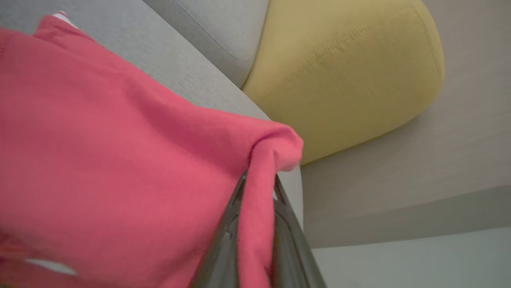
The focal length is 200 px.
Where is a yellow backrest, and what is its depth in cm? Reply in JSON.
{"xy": [343, 67], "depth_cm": 37.6}
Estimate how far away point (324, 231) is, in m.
0.541
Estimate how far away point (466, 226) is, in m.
0.392
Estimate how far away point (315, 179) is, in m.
0.588
